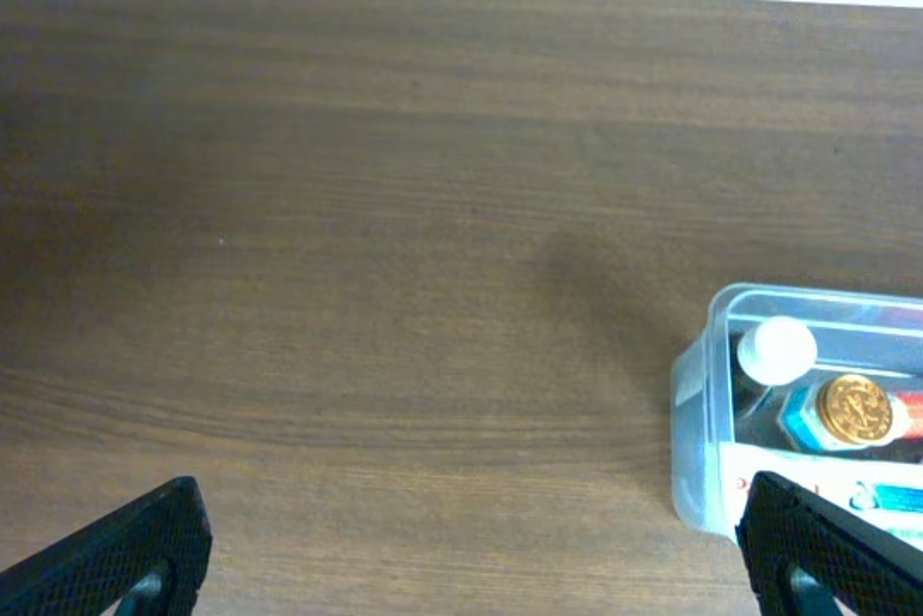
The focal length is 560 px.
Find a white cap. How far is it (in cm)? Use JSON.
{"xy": [776, 349], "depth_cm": 26.4}
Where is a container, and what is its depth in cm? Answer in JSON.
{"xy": [917, 343], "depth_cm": 32.6}
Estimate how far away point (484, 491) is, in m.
0.346
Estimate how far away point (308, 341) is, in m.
0.380
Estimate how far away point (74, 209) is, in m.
0.415
